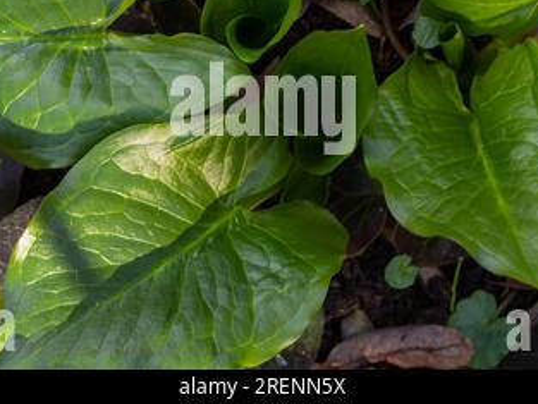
The straight-line distance between the glossy green leaf located at (171, 257) and the pale dry leaf fragment located at (404, 349) is 11.3 cm.
Tip to tip, the pale dry leaf fragment located at (404, 349) measures about 5.2 cm.
Edge to edge, the glossy green leaf located at (171, 257) spans 7.9 cm.
The pale dry leaf fragment located at (404, 349) has a width of 1.5 cm.
